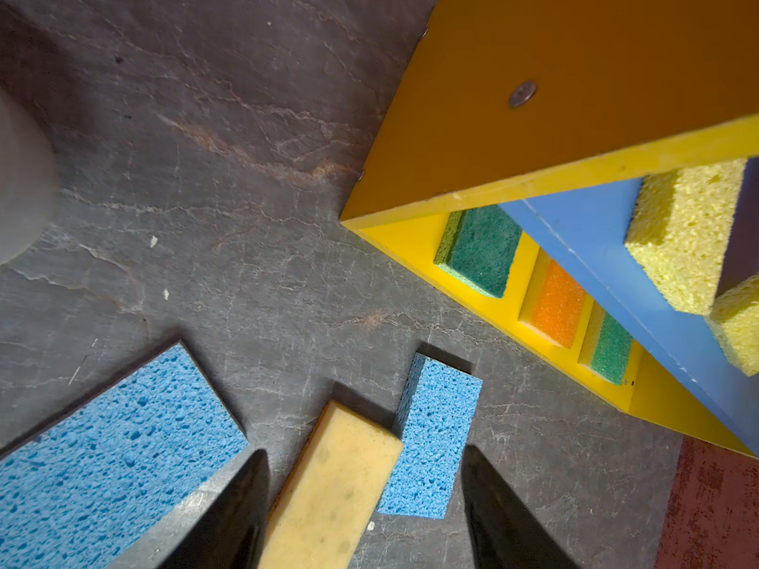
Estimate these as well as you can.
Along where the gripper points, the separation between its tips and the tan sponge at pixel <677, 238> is 8.1 cm.
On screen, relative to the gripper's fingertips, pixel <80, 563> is lower.
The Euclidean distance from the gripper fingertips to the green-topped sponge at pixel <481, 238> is 21.7 cm.
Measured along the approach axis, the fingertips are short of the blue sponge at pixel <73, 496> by 4.0 cm.
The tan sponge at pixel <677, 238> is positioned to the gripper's right.
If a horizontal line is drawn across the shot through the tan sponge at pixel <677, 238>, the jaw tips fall below it.
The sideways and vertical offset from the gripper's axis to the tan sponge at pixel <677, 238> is 15.0 cm to the right and 3.7 cm up.
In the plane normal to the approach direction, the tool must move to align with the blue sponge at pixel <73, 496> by 14.7 cm to the left and 7.6 cm down.
